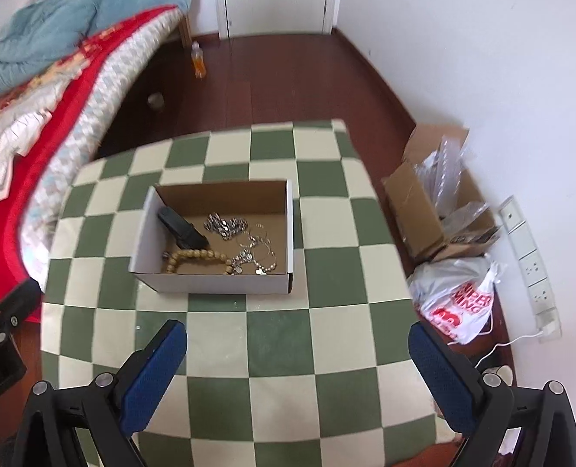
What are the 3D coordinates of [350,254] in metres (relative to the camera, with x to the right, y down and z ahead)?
(0.082, 0.027, 0.345)

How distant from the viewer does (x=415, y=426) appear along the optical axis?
23.4 cm

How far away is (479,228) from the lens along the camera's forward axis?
683mm

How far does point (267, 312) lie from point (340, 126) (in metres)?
0.361

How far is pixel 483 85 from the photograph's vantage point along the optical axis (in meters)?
0.591

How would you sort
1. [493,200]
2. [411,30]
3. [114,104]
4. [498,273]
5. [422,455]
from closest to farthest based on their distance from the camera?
[422,455], [498,273], [114,104], [493,200], [411,30]

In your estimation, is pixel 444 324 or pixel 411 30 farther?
pixel 411 30

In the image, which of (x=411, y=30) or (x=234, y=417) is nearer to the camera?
(x=234, y=417)

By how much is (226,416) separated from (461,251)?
2.346 ft

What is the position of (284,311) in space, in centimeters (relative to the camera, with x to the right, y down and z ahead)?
(-0.4, 9.3, 30.8)

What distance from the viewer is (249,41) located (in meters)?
1.682

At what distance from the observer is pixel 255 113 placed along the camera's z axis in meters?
1.173

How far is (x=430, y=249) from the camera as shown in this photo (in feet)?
2.271

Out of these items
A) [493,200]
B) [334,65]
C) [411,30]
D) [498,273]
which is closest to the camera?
[498,273]

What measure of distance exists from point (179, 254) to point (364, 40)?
69.59 inches

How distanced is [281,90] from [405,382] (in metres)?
1.402

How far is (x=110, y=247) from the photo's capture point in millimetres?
343

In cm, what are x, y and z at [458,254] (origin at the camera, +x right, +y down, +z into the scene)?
(49.6, 5.7, 66.2)

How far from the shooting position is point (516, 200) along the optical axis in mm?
571

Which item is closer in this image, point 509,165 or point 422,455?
point 422,455

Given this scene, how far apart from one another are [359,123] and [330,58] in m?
0.764

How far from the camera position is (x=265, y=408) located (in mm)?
252

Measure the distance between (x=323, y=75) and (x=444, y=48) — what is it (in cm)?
80.8
